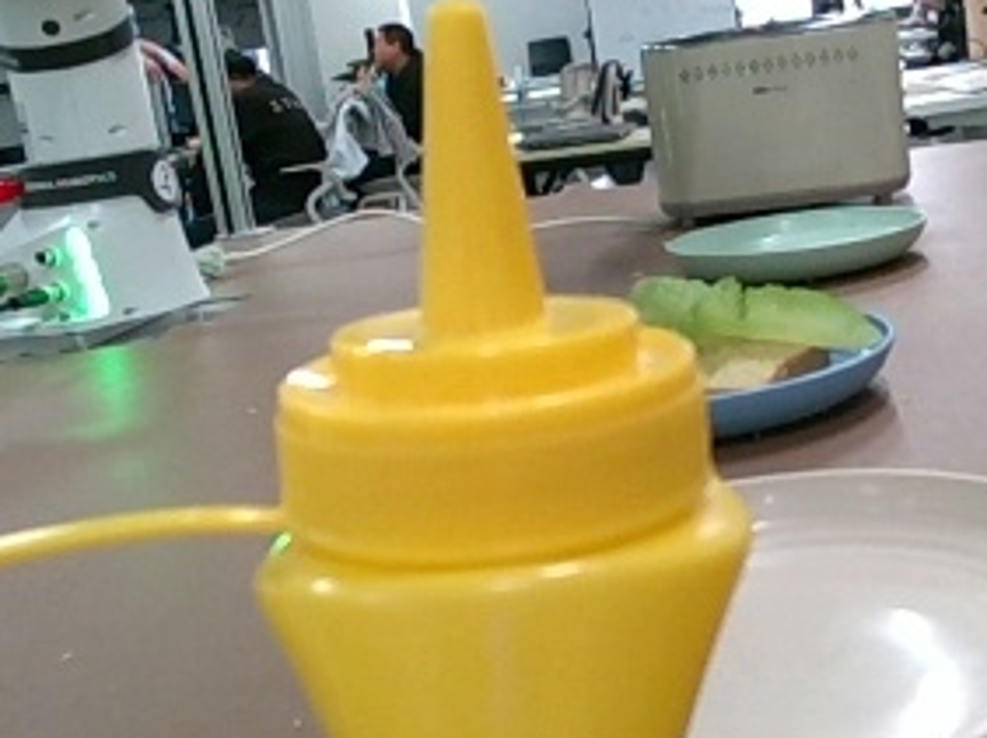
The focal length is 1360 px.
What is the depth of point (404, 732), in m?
0.11
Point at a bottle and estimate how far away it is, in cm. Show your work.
Location: (495, 582)
Opposite edges: (286, 539), (709, 649)
Size in pixels = √((709 - 286)² + (649 - 539)²) = 437 px
Actual size ≈ 3.6 cm
Distance = focal length × actual size / size in pixels = 1360 × 3.6 / 437 = 11.2 cm
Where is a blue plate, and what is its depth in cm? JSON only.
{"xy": [792, 400], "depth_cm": 60.4}
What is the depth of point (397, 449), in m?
0.10
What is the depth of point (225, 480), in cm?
65.3
